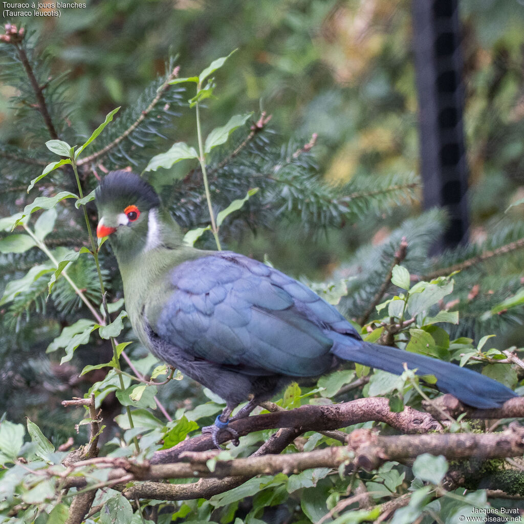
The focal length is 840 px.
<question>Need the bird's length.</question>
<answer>41.0 cm.</answer>
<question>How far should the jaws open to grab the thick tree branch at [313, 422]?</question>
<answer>2.0 cm.</answer>
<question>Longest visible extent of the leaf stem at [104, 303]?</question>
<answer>26.0 cm.</answer>
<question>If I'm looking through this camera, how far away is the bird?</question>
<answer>78.2 cm.</answer>
